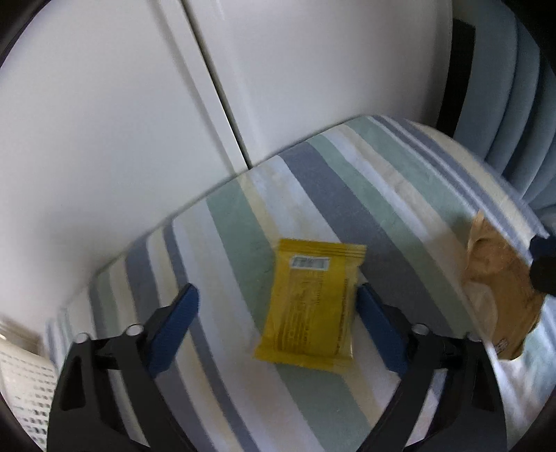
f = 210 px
depth of point (236, 350)
(Unit: centimetres) Roughly is fine. Spell it out. twelve centimetres
For this image, determine the depth of point (234, 61). (Unit: centimetres) Roughly is fine. Spell it out. twelve centimetres
Checking: how far is point (395, 229) from my camera right now? (Unit: centimetres) Roughly is fine. Spell it out. thirteen centimetres
Can you tell how far point (243, 308) is from the camera? (Unit: centimetres) Roughly is fine. Spell it out. thirteen centimetres
Point (370, 129) is how far from the camera? (Unit: centimetres) Roughly is fine. Spell it out. nineteen centimetres
I'm checking: point (227, 78) further than 30 centimetres from the camera? no
